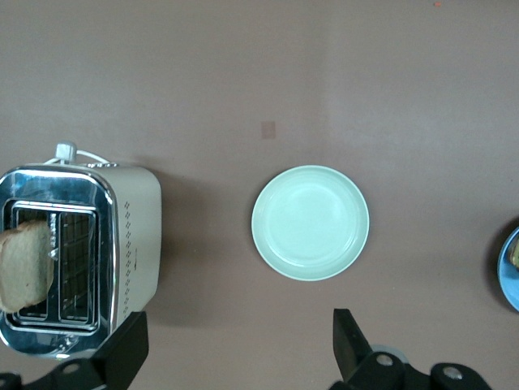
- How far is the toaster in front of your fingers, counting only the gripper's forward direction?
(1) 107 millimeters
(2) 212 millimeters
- 2
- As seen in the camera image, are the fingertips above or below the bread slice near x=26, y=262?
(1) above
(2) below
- 2
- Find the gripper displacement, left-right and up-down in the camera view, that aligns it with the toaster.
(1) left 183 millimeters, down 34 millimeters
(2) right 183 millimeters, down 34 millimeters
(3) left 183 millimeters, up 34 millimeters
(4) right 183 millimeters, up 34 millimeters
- 3
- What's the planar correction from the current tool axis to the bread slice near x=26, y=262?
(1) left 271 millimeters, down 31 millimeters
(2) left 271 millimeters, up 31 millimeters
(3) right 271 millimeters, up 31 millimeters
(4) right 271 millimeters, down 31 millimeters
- 1
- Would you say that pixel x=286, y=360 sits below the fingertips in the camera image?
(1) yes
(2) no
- 1
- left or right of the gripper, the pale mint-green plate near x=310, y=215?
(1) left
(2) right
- 2
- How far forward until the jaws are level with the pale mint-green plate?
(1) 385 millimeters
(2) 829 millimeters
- 1
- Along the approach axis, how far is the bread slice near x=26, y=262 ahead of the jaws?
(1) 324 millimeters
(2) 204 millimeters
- 2
